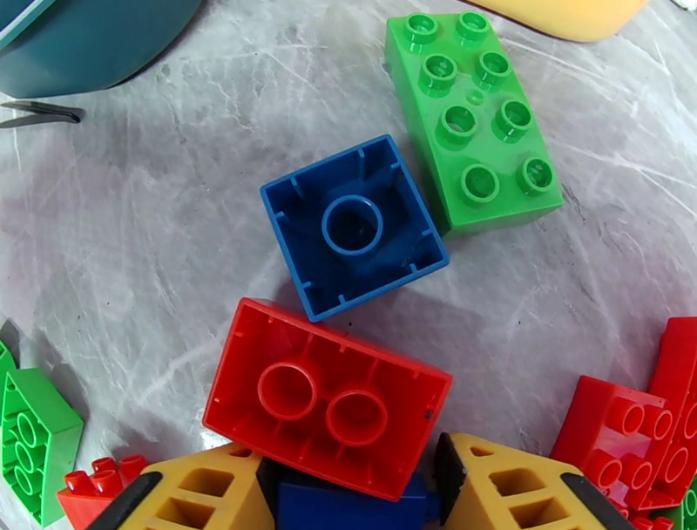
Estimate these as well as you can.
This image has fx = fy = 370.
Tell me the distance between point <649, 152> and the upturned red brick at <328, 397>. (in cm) 14.2cm.
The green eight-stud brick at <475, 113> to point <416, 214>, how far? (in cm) 3.1cm.
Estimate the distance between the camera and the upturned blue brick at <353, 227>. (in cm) 8.5cm.
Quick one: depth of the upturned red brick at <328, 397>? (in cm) 7.5cm.
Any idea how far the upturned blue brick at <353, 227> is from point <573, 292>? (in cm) 6.9cm.
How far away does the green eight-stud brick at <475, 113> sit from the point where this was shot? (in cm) 8.2cm.
